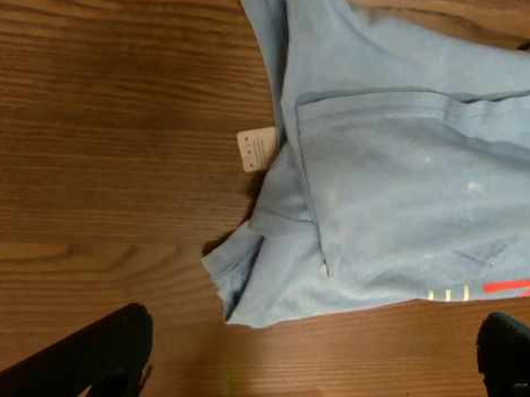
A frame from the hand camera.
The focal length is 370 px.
Check whether the small white label near <257, 139> measures more than 1.3 inches from side to side. (Y/N)
N.
In the actual world, the small white label near <257, 139> is how far from the light blue T-shirt near <432, 196> in inches? Leave out the unit.
5
What's the range from the camera to the light blue T-shirt near <432, 196> in inches? Leave out the unit.
9
